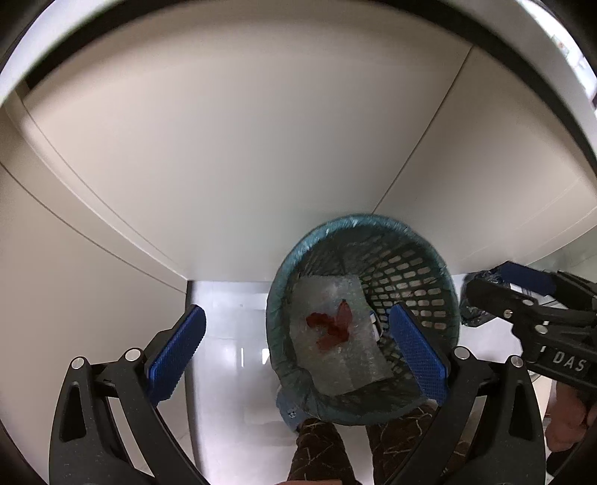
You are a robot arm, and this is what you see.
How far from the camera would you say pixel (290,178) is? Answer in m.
approx. 0.234 m

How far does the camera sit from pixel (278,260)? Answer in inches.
approx. 19.0 in

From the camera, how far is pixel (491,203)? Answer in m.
approx. 0.254 m

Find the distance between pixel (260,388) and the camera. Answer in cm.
approx. 66.2 cm

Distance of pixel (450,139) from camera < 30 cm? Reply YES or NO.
YES

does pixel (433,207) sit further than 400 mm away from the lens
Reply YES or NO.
NO

